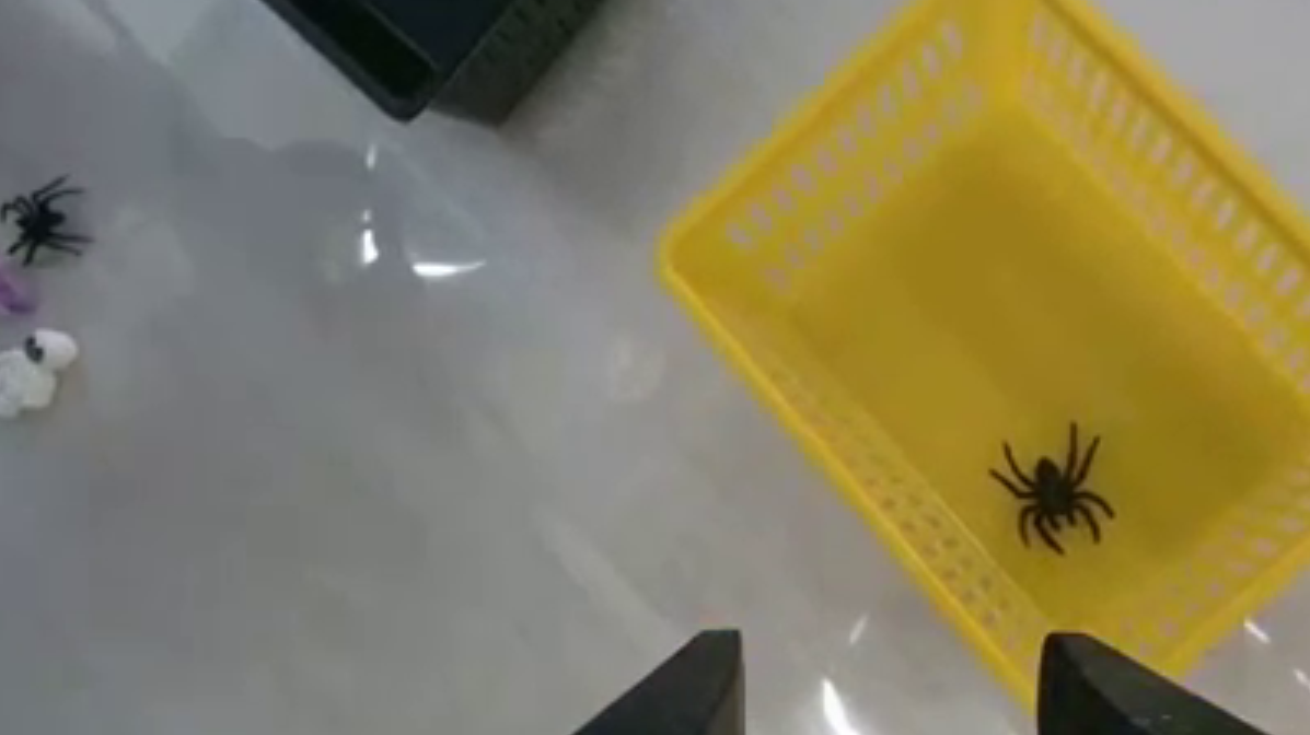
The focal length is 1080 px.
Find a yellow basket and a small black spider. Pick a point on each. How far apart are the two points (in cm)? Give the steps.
Yellow basket: at (996, 260), depth ~ 29.2 cm
Small black spider: at (31, 211), depth ~ 36.2 cm
Gap across the image ~ 31.7 cm
Depth gap = 36.2 - 29.2 = 7.0 cm
Straight-line distance = sqrt(gap across the image**2 + depth gap**2) = sqrt(31.7**2 + 7.0**2) = 32.5 cm
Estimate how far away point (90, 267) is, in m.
0.36
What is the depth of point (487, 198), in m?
0.33
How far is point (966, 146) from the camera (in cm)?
29.3
